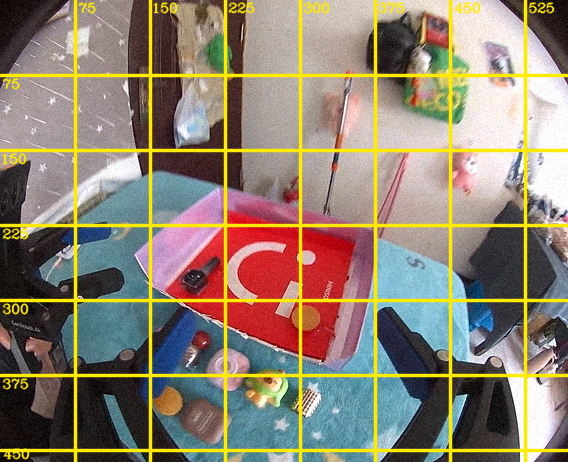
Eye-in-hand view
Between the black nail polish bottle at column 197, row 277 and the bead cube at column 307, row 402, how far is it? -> 8.8 in
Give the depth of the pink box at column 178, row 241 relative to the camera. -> 13.6 in
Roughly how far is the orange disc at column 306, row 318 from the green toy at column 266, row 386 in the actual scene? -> 4.1 in
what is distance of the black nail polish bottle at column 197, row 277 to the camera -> 11.9 in
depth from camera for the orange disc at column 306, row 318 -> 10.6 in
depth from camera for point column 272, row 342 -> 10.2 in
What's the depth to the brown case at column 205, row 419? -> 6.5 in
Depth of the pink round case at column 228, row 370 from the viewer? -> 8.2 in
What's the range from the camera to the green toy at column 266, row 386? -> 7.5 in
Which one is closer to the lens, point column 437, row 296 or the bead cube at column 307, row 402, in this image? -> the bead cube at column 307, row 402
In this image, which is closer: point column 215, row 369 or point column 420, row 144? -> point column 215, row 369
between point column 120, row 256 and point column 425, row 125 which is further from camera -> point column 425, row 125
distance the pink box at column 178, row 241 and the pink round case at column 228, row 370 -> 9.2 in
